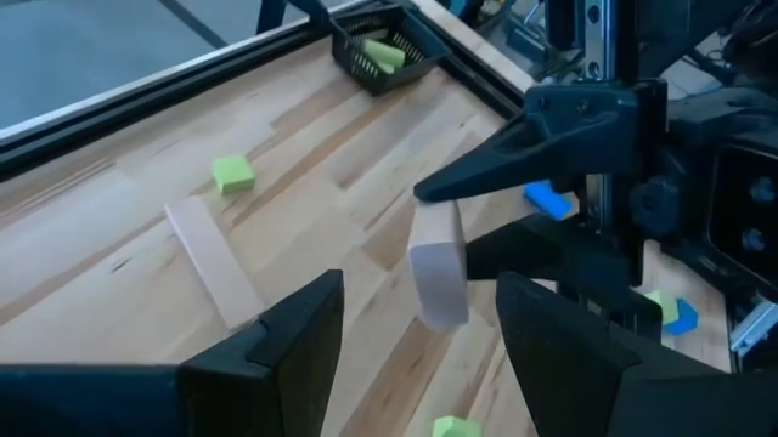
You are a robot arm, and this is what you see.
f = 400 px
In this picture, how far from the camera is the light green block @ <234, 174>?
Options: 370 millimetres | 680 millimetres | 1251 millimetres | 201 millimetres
370 millimetres
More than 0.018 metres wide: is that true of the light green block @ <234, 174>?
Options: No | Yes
Yes
